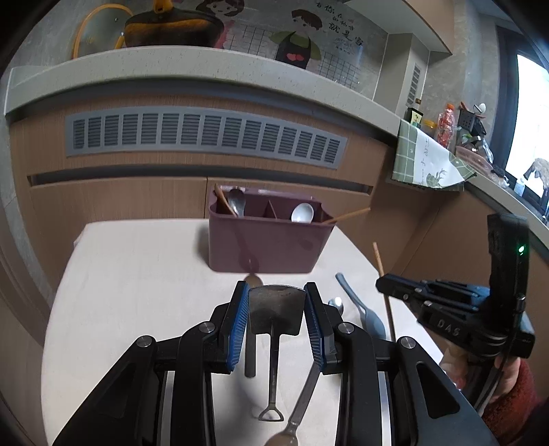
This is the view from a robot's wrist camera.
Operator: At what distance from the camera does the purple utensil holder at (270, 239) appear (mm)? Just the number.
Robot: 298
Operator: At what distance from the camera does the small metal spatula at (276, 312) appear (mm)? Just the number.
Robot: 115
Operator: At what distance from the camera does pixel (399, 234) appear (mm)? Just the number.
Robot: 755
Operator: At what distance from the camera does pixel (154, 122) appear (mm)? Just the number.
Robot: 283
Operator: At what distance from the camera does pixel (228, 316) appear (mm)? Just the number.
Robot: 83
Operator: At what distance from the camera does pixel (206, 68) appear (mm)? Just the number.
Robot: 245
